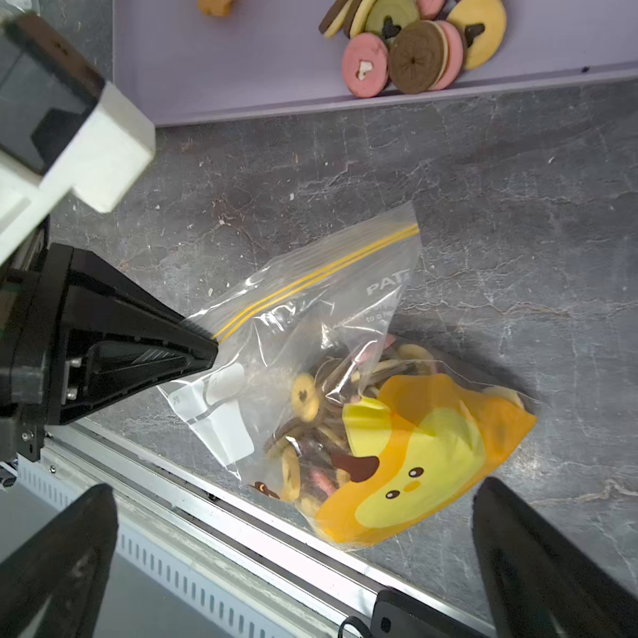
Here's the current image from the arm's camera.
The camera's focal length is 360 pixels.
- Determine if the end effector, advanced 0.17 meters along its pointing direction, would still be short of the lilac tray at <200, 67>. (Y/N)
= Y
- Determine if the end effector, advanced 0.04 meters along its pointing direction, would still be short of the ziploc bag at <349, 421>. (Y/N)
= Y
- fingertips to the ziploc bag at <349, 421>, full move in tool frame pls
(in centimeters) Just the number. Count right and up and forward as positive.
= 2.6, -2.7, 6.1
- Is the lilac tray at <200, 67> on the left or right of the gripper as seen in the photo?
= left
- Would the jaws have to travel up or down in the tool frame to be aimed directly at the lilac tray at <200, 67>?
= up
